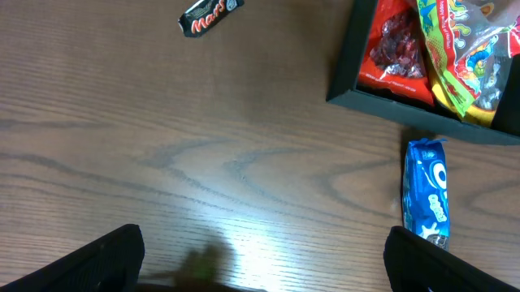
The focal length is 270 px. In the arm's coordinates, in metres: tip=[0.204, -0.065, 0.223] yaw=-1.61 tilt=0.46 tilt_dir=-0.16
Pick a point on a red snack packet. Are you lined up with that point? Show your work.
Red snack packet: pixel (392, 70)
Where the gripper would land: (249, 172)
Gap right in the image ≈ 0.155 m
Gap up in the image ≈ 0.120 m
Image right, in the arm's axes = (cos(yaw), sin(yaw)) = (cos(-1.61), sin(-1.61)) = (-0.039, -0.999)
Image up, in the arm's axes = (-sin(yaw), cos(yaw)) = (0.999, -0.039)
Move = gap right * image right + gap up * image up = 0.155 * (-0.039, -0.999) + 0.120 * (0.999, -0.039) = (0.114, -0.160) m
Goal = tip + move = (0.204, -0.065) + (0.114, -0.160) = (0.318, -0.225) m
Length of the move = sqrt(0.114^2 + (-0.160)^2) = 0.196 m
Lined up (within 0.02 m)? 0.196 >= 0.02, so no
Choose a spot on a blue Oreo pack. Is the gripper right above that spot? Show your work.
Blue Oreo pack: pixel (425, 178)
Where the gripper would land: (249, 172)
Gap right in the image ≈ 0.199 m
Gap up in the image ≈ 0.000 m
Image right, in the arm's axes = (cos(yaw), sin(yaw)) = (cos(-1.61), sin(-1.61)) = (-0.039, -0.999)
Image up, in the arm's axes = (-sin(yaw), cos(yaw)) = (0.999, -0.039)
Move = gap right * image right + gap up * image up = 0.199 * (-0.039, -0.999) + 0.000 * (0.999, -0.039) = (-0.008, -0.199) m
Goal = tip + move = (0.204, -0.065) + (-0.008, -0.199) = (0.196, -0.264) m
Length of the move = sqrt((-0.008)^2 + (-0.199)^2) = 0.199 m
Lined up (within 0.02 m)? 0.199 >= 0.02, so no
